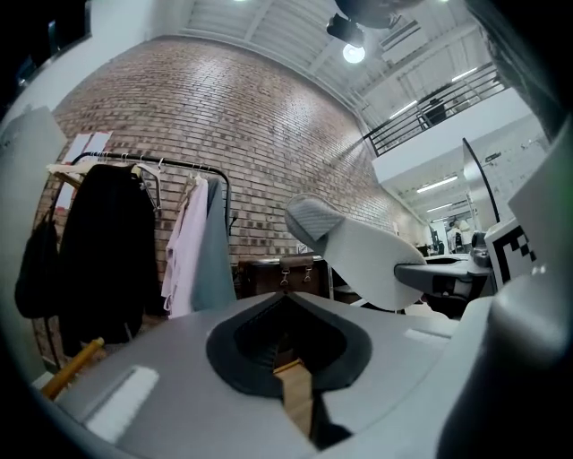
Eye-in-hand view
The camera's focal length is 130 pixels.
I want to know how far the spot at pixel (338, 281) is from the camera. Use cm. ~101.3 centimeters.
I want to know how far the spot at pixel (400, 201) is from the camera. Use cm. ~343.1 centimeters.
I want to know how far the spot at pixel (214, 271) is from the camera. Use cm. ~33.5 centimeters.
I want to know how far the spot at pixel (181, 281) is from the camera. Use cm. ~28.6 centimeters.
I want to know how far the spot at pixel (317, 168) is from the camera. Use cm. ~145.6 centimeters.
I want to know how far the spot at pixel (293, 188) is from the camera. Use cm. ~118.5 centimeters.
